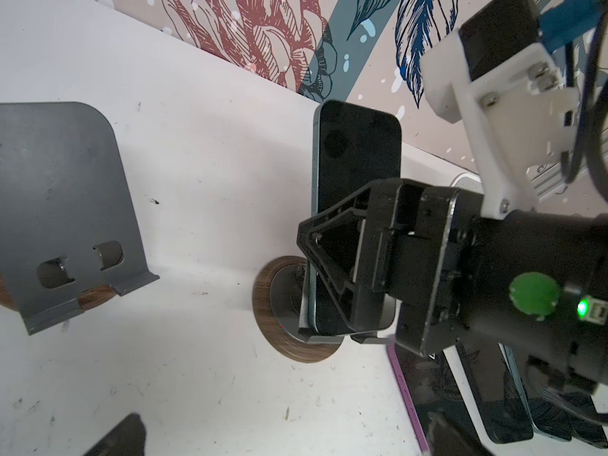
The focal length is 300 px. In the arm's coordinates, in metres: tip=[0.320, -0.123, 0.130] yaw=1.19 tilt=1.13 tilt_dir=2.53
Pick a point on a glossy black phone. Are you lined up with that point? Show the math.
Glossy black phone: pixel (355, 132)
Going straight down, the gripper lands at: (196, 454)
Gap right in the image ≈ 0.049 m
Gap up in the image ≈ 0.166 m
Image right, in the arm's axes = (cos(yaw), sin(yaw)) = (cos(1.19), sin(1.19)) = (0.372, 0.928)
Image up, in the arm's axes = (-sin(yaw), cos(yaw)) = (-0.928, 0.372)
Move = gap right × image right + gap up × image up = 0.049 × (0.372, 0.928) + 0.166 × (-0.928, 0.372) = (-0.136, 0.107) m
Goal = tip + move = (0.320, -0.123) + (-0.136, 0.107) = (0.184, -0.016) m
Distance to move = √((-0.136)² + 0.107²) = 0.173 m
Lined up (within 0.02 m)? 0.173 ≥ 0.02, so no
